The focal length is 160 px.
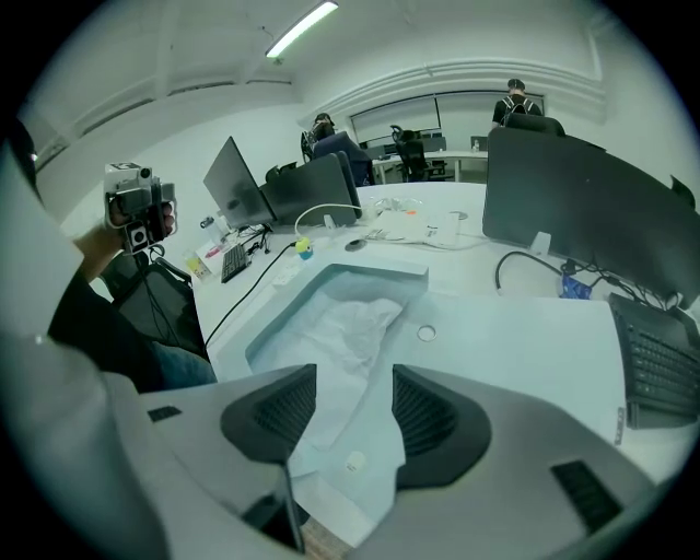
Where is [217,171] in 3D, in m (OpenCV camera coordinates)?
(-0.642, -0.533, 0.565)

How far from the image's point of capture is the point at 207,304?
1.634 ft

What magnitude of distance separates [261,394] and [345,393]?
0.172m

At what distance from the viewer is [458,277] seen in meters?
0.287

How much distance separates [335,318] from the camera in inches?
11.67

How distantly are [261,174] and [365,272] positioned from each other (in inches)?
135.42

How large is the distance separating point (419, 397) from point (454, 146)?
3702mm

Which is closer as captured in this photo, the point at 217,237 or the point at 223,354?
the point at 223,354

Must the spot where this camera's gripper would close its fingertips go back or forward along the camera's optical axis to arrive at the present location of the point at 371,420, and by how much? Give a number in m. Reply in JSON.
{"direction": "forward", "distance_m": 0.061}

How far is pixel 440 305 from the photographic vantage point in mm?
255

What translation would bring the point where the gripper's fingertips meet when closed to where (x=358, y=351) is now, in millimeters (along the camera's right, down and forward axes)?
(17, 51, 130)

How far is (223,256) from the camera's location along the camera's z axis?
2.873 feet

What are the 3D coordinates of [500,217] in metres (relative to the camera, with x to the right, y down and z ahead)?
(0.325, -0.144, 0.275)

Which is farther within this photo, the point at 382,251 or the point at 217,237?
the point at 217,237

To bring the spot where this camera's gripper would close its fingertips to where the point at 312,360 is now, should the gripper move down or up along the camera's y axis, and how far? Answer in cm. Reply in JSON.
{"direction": "down", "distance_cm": 7.2}

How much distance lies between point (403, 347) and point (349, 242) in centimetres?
36.8

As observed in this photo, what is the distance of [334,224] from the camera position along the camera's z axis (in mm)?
623

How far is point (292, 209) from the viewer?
27.44 inches

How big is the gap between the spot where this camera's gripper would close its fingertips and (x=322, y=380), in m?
0.148

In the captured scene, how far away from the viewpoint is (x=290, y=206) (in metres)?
0.688

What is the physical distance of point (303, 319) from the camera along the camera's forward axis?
0.315m

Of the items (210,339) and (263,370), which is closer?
(263,370)

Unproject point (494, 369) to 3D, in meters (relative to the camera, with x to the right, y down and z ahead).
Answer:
(0.187, 0.113, 0.160)

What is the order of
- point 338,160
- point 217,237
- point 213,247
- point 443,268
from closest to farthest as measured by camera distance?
point 443,268, point 338,160, point 217,237, point 213,247

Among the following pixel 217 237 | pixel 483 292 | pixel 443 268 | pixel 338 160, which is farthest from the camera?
pixel 217 237

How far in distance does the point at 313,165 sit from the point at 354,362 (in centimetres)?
57.6

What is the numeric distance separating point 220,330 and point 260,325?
23.6 cm
